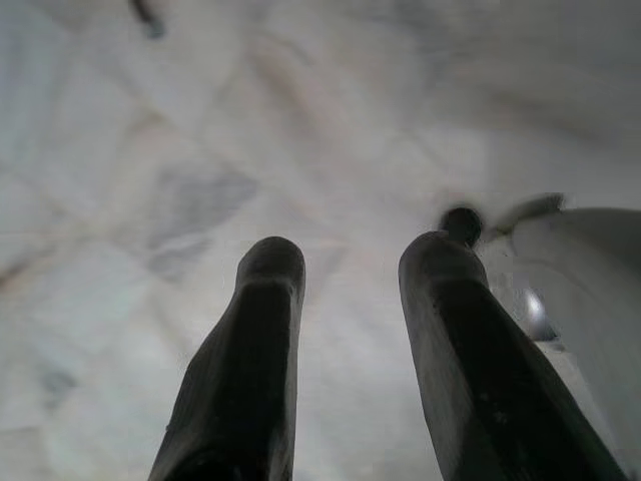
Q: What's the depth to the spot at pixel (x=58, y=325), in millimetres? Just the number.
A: 772
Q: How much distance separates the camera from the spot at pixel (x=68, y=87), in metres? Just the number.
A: 0.766
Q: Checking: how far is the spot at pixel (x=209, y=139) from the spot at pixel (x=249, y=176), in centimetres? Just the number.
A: 8.7
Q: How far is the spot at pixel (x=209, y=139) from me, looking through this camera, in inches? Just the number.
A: 24.6
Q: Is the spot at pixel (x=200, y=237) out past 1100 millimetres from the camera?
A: No
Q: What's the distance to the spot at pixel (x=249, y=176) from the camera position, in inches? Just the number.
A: 24.1
